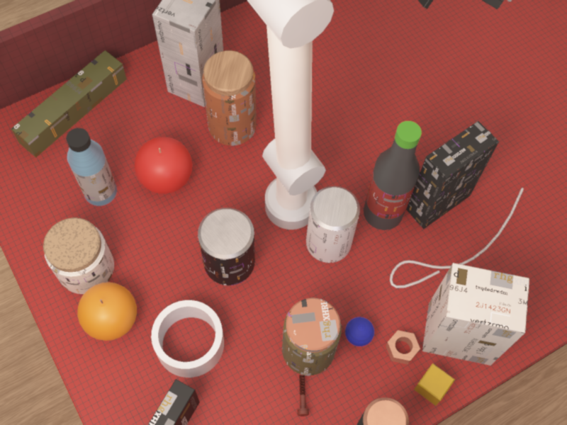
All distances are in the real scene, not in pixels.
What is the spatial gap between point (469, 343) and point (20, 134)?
710mm

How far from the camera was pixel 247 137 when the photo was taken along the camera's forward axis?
1.190 meters

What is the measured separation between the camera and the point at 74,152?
1033 millimetres

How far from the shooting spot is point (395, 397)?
1.040 meters

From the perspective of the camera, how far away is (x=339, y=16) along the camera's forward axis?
131.3 centimetres

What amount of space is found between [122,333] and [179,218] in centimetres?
19.9

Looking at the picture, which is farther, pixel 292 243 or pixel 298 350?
pixel 292 243

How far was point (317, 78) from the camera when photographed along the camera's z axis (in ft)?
4.127

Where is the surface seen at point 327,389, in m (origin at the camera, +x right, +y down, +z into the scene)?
(0.060, 0.239, 1.043)

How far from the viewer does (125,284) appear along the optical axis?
1.101 meters

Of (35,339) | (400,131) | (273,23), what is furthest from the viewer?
(35,339)

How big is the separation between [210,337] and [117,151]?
1.088ft

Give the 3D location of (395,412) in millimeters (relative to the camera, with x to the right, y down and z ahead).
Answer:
(130, 233, 899)

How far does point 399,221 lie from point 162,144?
0.362 metres

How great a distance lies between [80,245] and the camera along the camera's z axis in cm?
102.2

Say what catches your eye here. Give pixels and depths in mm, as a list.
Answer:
- box [476,314]: 926 mm
- jar [229,97]: 1080 mm

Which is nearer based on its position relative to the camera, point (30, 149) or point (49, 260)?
point (49, 260)

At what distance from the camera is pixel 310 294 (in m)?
1.100
